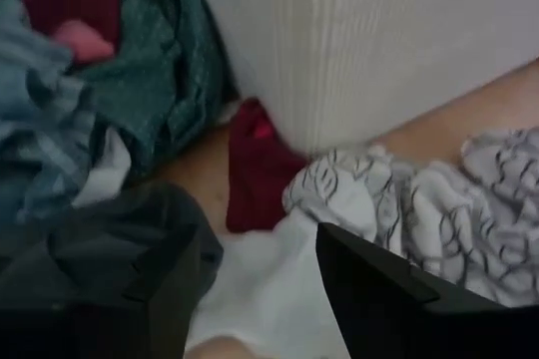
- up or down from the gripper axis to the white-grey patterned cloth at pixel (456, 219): Down.
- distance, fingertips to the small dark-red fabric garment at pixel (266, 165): 143mm.
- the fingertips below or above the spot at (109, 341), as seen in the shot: Above.
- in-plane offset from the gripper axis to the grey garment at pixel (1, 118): Left 149mm and up 23mm.
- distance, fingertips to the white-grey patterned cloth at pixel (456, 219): 140mm.
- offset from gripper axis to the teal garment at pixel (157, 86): Left 68mm and up 37mm.
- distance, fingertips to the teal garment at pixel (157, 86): 186mm.
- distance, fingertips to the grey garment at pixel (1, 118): 181mm.
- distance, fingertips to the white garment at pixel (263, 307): 105mm.
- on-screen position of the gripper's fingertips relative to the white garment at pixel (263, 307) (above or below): Above.
